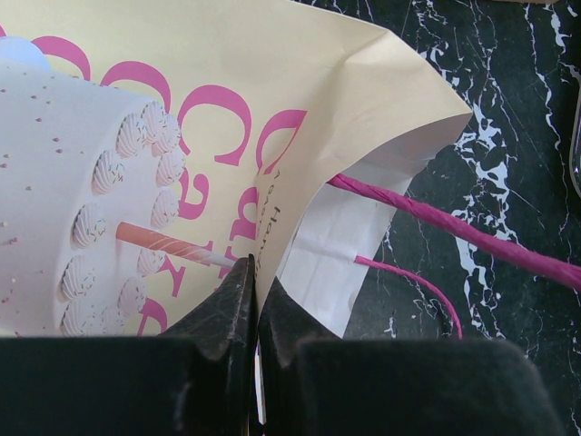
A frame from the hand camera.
In this photo, of the spot at (108, 94) and the spot at (235, 187), the more distant one is the spot at (235, 187).
By my estimate, the spot at (561, 36) is 35 centimetres from the camera.
Looking at the spot at (91, 200) and the spot at (457, 172), the camera sits closer to the spot at (91, 200).
Along the camera's viewing axis, the spot at (541, 307) is 32 centimetres out.
The direct distance between the spot at (91, 200) and the spot at (457, 172) works out to 28 centimetres.
Straight-line distance, the spot at (561, 36) to the spot at (235, 187): 34 centimetres.
In camera coordinates, the spot at (173, 383) has a depth of 3 centimetres.
A straight line from the spot at (541, 307) to the spot at (108, 94) would be 34 centimetres long.
